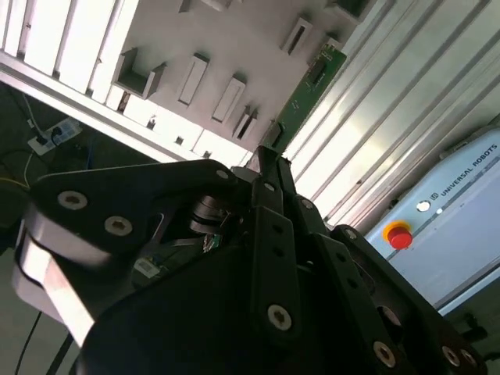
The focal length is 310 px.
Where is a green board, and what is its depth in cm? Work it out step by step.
Location: (330, 58)
Edge pixels: (272, 147), (336, 50)
Span in pixels = sqrt((336 - 272)^2 + (147 - 50)^2) = 116 px
Physical span ≈ 5.8 cm
Distance from the camera = focal length * physical span / span in pixels = 310 * 5.8 / 116 = 15.5 cm
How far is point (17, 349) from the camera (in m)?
1.295
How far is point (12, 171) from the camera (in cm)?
136.6
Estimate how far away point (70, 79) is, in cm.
36.0
